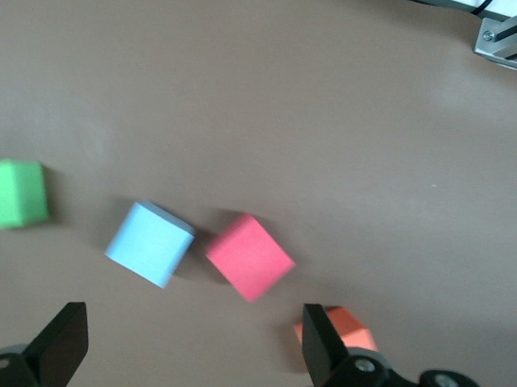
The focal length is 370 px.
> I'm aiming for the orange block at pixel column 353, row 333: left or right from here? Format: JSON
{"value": "right"}
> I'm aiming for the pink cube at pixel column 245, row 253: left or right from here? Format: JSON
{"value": "right"}
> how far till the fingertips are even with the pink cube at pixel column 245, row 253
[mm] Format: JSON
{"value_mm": 193}
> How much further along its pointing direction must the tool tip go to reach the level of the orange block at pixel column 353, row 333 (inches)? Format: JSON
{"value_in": 7.6}
